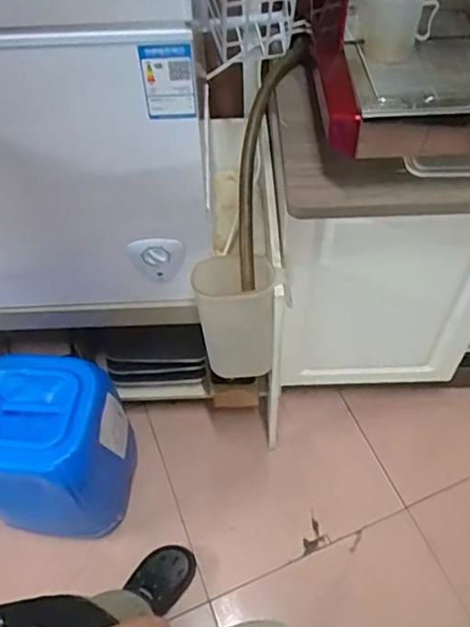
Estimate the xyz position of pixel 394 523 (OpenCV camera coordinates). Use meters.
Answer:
(0.364, 0.475, 1.340)

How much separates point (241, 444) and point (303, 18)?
0.982 m

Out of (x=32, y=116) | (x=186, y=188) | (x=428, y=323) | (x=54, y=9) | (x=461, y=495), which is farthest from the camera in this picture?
(x=461, y=495)

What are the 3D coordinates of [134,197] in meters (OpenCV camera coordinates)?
(-0.159, -0.183, 0.880)

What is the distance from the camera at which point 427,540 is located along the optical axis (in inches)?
52.22

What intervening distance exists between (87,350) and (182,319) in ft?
0.982

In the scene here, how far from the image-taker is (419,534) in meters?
1.332

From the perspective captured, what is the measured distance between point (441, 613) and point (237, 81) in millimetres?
1207

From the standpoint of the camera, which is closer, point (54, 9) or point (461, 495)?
point (54, 9)

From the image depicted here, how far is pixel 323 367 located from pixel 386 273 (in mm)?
355

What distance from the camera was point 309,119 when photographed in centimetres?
91.6

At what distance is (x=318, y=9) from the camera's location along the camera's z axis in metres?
0.971

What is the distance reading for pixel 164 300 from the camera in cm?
106.4

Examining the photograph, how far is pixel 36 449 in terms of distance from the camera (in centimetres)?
105.5

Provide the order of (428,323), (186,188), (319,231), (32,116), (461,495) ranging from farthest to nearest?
(461,495) → (428,323) → (319,231) → (186,188) → (32,116)

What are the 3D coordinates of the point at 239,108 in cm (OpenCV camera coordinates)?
(0.9, -44.7, 119.9)

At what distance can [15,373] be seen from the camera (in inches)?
45.36

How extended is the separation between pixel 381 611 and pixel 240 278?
2.707 feet

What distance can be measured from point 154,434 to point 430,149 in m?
1.001

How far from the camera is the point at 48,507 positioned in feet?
3.639

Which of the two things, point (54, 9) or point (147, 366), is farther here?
point (147, 366)

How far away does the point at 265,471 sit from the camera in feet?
4.637
